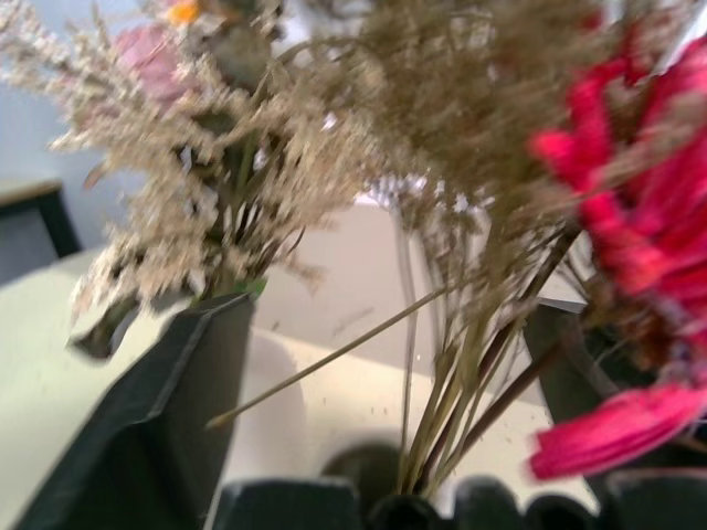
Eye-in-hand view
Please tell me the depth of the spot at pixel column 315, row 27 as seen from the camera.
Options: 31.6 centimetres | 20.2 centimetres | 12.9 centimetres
12.9 centimetres
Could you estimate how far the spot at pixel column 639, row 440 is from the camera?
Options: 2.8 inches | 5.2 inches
2.8 inches
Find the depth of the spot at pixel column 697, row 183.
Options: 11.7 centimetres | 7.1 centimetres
7.1 centimetres
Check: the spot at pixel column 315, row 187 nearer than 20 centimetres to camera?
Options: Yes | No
Yes
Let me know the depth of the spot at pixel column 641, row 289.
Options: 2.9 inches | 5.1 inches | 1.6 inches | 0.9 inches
2.9 inches
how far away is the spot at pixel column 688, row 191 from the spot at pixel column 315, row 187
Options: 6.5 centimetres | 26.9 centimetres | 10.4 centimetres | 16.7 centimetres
10.4 centimetres
